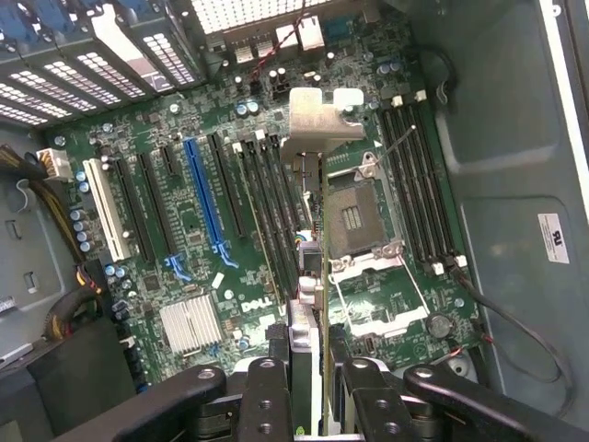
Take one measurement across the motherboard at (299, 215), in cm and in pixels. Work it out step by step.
Actual span ≈ 30.6 cm
Edge pixels: (106, 275), (445, 170)
Span in the image = √((445 − 106)² + (275 − 170)²) = 355 px
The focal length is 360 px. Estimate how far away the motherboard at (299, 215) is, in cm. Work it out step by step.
Depth = focal length × actual span ÷ span in the image = 360 × 30.6 ÷ 355 = 31.0 cm
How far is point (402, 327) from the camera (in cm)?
26.9
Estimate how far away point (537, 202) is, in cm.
22.0
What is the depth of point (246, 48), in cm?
29.0
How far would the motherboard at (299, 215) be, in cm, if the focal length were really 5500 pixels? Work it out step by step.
Depth = focal length × actual span ÷ span in the image = 5500 × 30.6 ÷ 355 = 474.1 cm
